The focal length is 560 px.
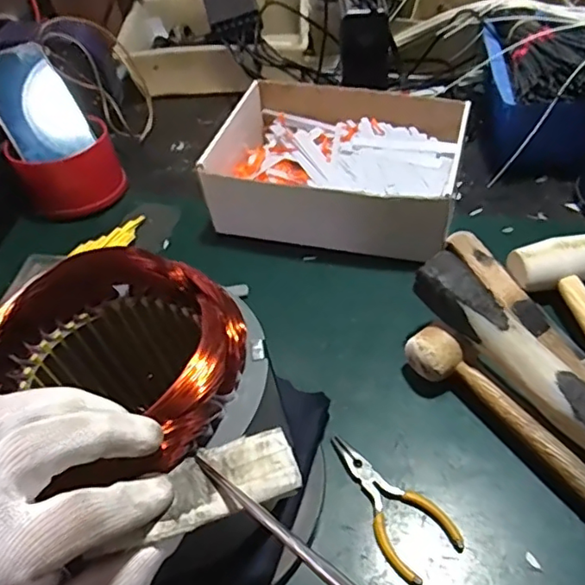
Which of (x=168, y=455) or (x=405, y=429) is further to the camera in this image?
(x=405, y=429)

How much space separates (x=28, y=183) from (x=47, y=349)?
0.347m

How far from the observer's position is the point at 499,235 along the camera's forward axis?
57.7 centimetres

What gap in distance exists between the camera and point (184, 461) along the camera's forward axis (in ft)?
0.889

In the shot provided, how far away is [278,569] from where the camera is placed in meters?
0.364

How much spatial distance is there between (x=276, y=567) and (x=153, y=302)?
0.191m

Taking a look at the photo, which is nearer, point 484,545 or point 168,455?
point 168,455

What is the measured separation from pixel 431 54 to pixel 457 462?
57.4 centimetres

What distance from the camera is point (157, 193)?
2.246ft

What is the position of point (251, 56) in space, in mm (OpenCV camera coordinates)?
(-48, -295, 755)

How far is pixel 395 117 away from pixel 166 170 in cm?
28.5

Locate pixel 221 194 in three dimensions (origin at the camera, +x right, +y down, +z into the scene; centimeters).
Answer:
(-6.6, -9.3, 56.9)

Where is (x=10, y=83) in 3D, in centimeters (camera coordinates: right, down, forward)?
(-30.2, -22.4, 68.0)

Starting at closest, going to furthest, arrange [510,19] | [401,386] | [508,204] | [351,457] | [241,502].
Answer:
[241,502], [351,457], [401,386], [508,204], [510,19]

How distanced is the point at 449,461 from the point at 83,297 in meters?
0.282

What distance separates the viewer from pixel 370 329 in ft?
1.719

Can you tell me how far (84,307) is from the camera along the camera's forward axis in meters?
0.353

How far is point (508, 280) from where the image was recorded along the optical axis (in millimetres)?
501

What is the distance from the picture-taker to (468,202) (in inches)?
24.30

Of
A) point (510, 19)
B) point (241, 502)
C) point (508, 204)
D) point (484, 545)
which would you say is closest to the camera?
point (241, 502)

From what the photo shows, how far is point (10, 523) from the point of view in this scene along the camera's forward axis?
0.216 metres

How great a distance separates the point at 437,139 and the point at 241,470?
48.8 centimetres

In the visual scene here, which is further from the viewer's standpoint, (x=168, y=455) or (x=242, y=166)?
(x=242, y=166)
